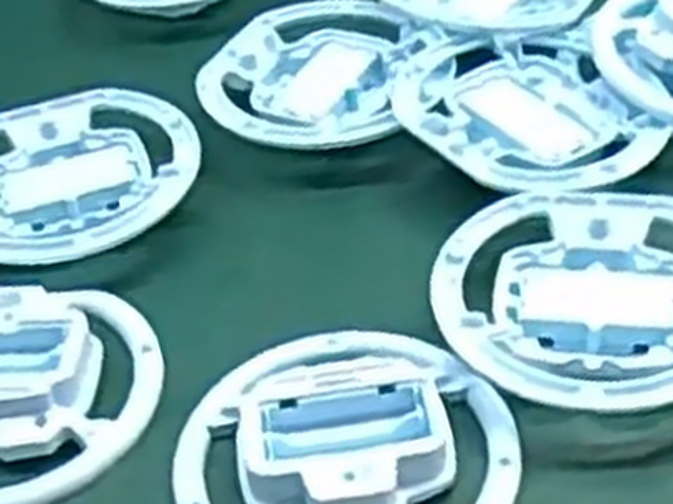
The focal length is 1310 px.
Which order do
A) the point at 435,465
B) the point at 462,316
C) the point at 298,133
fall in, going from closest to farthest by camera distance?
the point at 435,465, the point at 462,316, the point at 298,133

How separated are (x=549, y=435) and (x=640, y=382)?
0.033 metres

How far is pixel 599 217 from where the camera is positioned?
1.535ft

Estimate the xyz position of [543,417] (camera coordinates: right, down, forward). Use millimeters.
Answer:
(66, 52, 415)

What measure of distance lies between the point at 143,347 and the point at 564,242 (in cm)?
15.3

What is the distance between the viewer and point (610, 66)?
1.748 feet

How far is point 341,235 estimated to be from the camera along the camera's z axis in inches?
20.08

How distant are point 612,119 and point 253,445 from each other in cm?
21.2

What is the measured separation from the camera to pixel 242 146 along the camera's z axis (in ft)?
1.739

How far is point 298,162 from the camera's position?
0.532m

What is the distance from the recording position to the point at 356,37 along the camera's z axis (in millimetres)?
588

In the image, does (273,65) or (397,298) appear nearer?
(397,298)

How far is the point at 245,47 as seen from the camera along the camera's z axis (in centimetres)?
58.0

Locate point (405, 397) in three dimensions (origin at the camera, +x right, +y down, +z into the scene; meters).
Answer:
(0.022, 0.045, 0.406)

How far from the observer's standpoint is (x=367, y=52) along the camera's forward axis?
0.580m

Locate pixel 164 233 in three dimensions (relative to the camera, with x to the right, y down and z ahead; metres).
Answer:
(-0.065, -0.007, 0.497)

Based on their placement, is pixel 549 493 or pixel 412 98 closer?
pixel 549 493

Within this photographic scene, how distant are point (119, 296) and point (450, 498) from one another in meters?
0.150

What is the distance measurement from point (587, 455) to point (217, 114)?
0.717ft

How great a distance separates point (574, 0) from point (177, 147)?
0.192 metres

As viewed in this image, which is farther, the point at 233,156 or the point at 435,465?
the point at 233,156

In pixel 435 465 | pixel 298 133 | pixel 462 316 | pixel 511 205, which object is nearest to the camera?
pixel 435 465

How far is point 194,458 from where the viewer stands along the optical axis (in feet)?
1.361
